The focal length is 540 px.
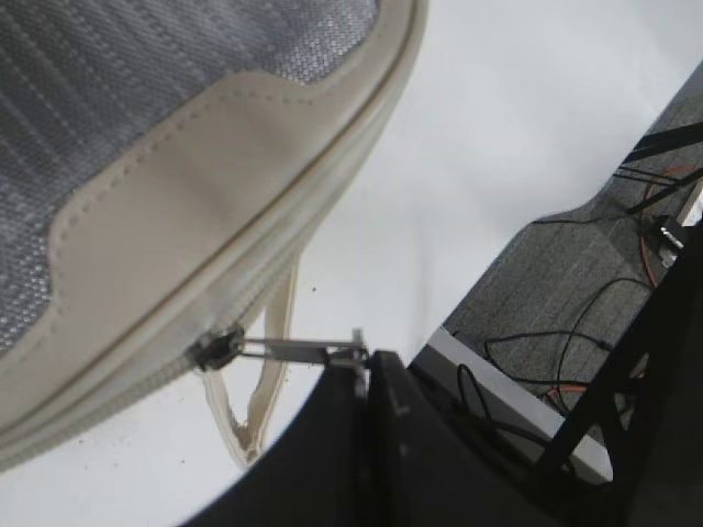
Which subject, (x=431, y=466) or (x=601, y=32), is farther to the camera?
(x=601, y=32)

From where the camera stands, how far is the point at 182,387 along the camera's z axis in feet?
0.821

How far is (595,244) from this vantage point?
0.963 metres

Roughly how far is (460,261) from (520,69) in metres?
0.120

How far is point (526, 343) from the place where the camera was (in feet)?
3.020

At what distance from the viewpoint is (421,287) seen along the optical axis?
0.963ft

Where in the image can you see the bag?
[166, 187]

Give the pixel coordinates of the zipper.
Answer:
(214, 349)

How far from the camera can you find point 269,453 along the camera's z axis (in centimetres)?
7.8

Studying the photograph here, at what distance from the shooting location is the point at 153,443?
0.806 feet

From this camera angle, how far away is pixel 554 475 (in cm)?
41.5

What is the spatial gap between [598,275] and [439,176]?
30.57 inches

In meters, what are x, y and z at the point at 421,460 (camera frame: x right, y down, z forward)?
(0.010, 0.030, 0.076)

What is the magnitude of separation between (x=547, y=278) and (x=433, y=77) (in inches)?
28.06

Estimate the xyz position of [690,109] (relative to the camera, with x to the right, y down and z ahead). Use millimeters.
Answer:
(641, -258, 1032)

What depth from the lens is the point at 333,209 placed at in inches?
10.88

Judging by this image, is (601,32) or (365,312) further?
(601,32)

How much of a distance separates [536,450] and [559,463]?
0.032m

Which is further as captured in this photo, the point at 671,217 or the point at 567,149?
the point at 671,217
